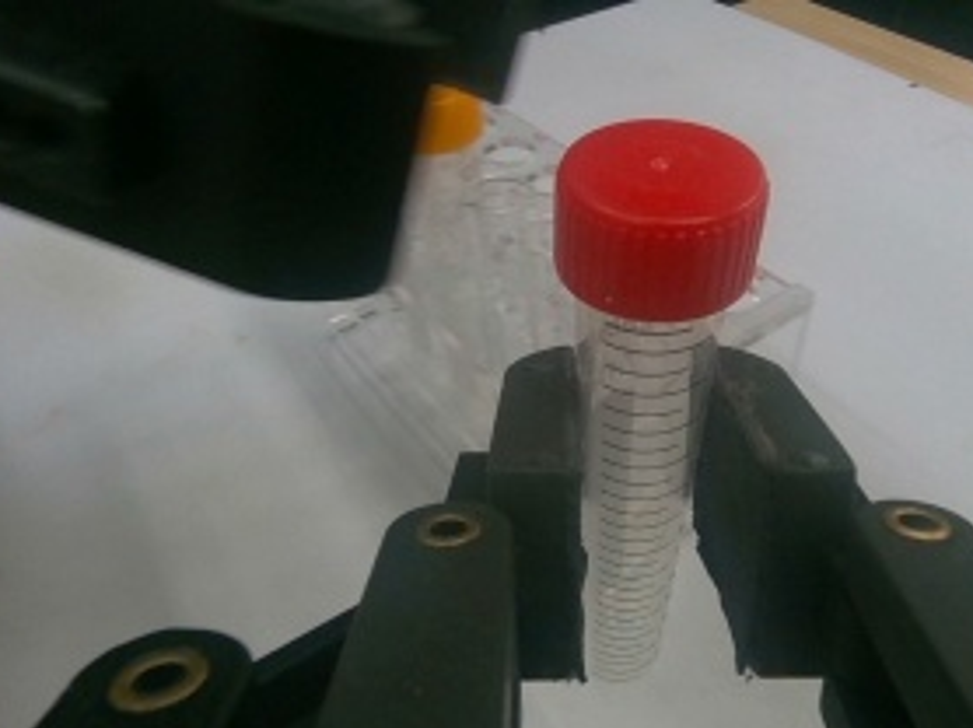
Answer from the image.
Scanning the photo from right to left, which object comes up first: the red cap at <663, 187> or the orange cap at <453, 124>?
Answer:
the red cap
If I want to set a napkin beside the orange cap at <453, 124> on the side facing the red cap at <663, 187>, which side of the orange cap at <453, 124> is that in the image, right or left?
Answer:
right
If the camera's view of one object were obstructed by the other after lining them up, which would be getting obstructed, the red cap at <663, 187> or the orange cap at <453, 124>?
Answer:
the orange cap
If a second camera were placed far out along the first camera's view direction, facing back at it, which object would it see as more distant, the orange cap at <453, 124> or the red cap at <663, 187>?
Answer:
the red cap
